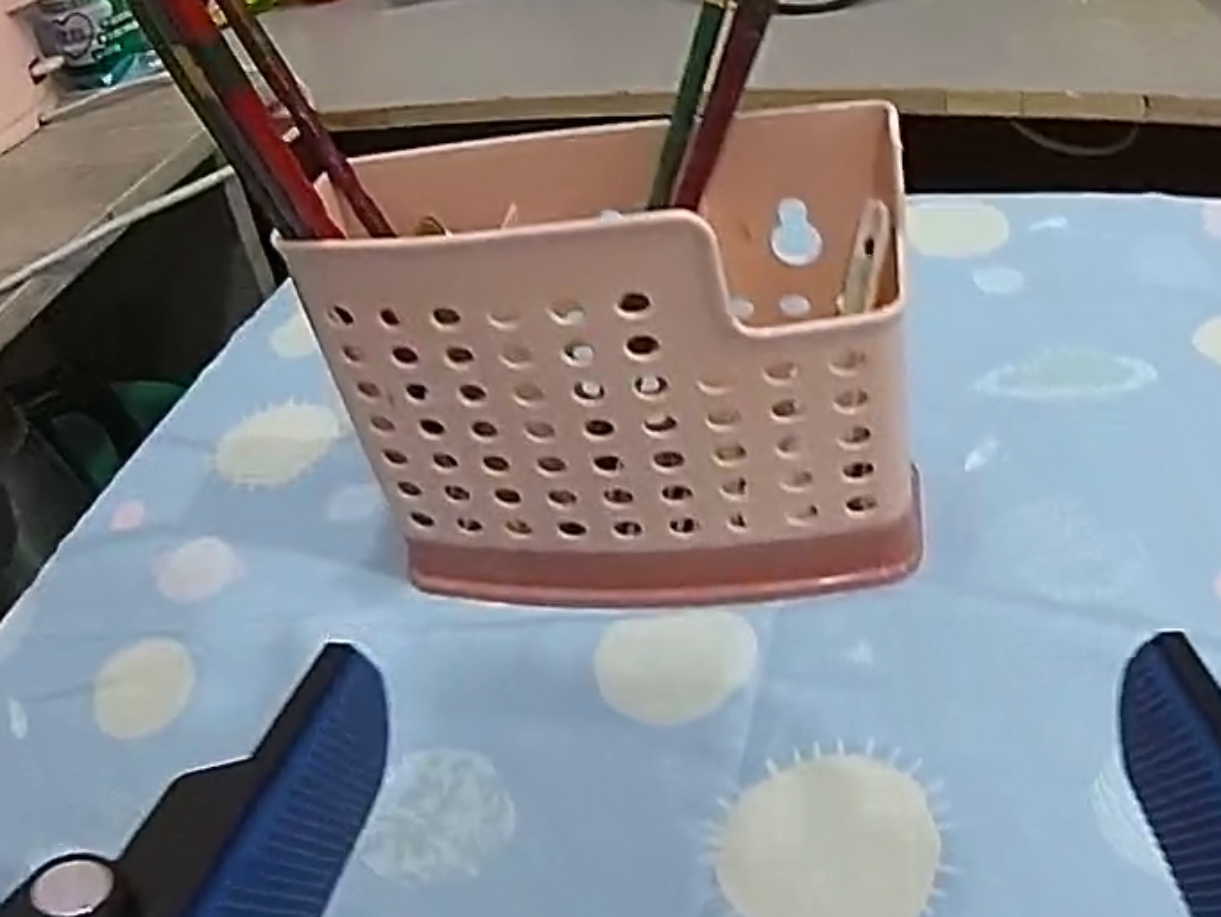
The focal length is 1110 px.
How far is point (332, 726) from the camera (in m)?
0.095
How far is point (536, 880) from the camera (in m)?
0.289
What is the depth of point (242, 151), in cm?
27.4
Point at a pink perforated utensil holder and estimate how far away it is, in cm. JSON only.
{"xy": [602, 400], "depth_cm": 32.6}
